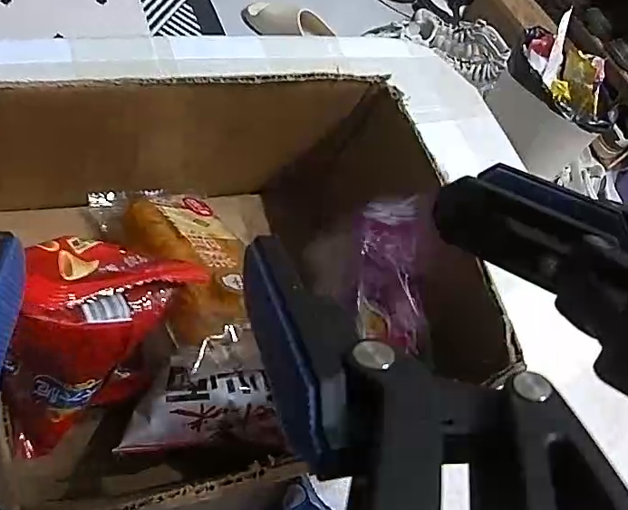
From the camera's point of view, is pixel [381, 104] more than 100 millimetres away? yes
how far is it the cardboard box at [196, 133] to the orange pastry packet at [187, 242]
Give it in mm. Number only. 51
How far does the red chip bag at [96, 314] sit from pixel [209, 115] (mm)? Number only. 107
